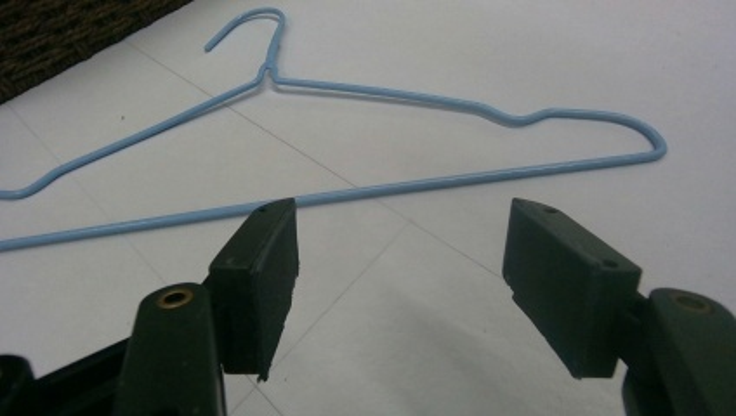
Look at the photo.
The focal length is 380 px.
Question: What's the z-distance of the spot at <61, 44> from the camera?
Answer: Looks like 27.1cm.

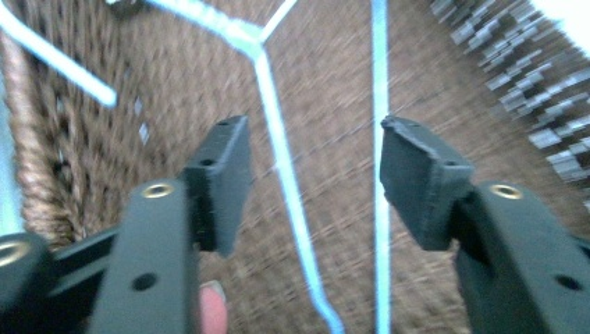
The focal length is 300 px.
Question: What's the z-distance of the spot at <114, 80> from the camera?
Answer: Looks like 18.8cm.

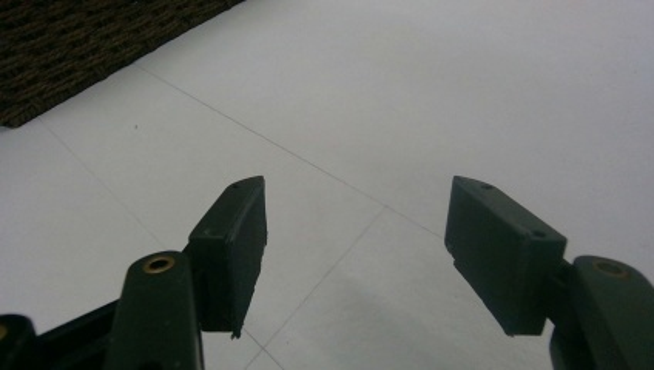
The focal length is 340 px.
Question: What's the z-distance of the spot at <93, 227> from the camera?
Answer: Looks like 19.8cm.

